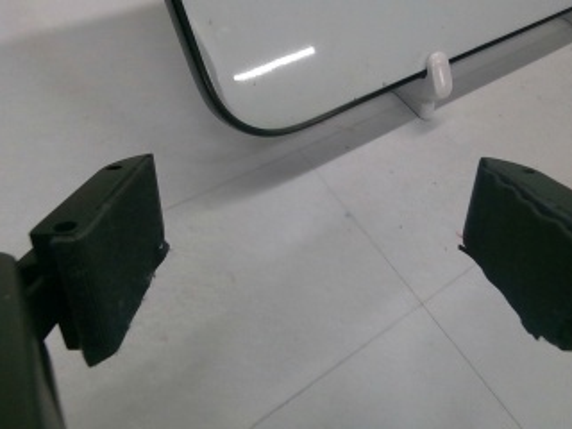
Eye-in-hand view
Let me know whether point (349, 276) is farther from the camera than 25 cm. Answer: no
How far back from the lens is point (372, 138)? Answer: 20.5 cm
How long would a straight line from point (190, 403) to point (372, 138) be? Answer: 15.0 cm
